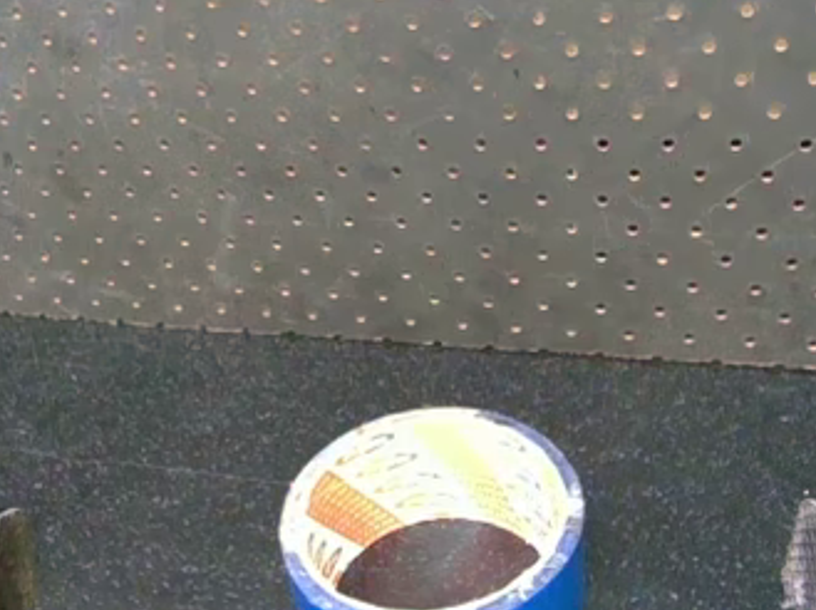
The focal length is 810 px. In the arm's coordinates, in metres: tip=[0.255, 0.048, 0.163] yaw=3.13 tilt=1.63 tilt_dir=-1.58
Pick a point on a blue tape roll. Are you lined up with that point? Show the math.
Blue tape roll: at (435, 556)
Where the gripper would land, going straight down: below the image
Error right in the image ≈ -0.019 m
Error up in the image ≈ 0.136 m
Image right, in the arm's axes = (cos(yaw), sin(yaw)) = (cos(3.13), sin(3.13)) = (-1.000, 0.012)
Image up, in the arm's axes = (-sin(yaw), cos(yaw)) = (-0.012, -1.000)
Move = error right · image right + error up · image up = -0.019 · (-1.000, 0.012) + 0.136 · (-0.012, -1.000) = (0.017, -0.136) m
Goal = tip + move = (0.255, 0.048) + (0.017, -0.136) = (0.272, -0.088) m
Length of the move = √(0.017² + (-0.136)²) = 0.137 m
Lined up (within 0.02 m)? 0.137 ≥ 0.02, so no
